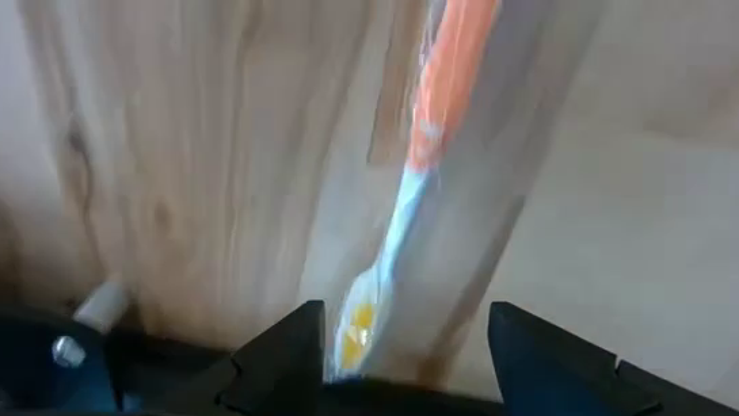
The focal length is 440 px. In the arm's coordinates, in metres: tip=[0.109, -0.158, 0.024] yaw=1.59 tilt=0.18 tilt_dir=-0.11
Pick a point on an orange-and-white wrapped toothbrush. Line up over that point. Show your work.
Orange-and-white wrapped toothbrush: at (422, 129)
Where the gripper would land: (399, 264)
Gap right in the image ≈ 0.004 m
Gap up in the image ≈ 0.043 m
Image right, in the arm's axes = (cos(yaw), sin(yaw)) = (cos(1.59), sin(1.59)) = (-0.019, 1.000)
Image up, in the arm's axes = (-sin(yaw), cos(yaw)) = (-1.000, -0.019)
Move = gap right × image right + gap up × image up = 0.004 × (-0.019, 1.000) + 0.043 × (-1.000, -0.019) = (-0.043, 0.003) m
New position = tip + move = (0.109, -0.158) + (-0.043, 0.003) = (0.066, -0.155) m
Distance to move = √((-0.043)² + 0.003²) = 0.043 m
Already lined up (within 0.02 m)? 0.043 ≥ 0.02, so no
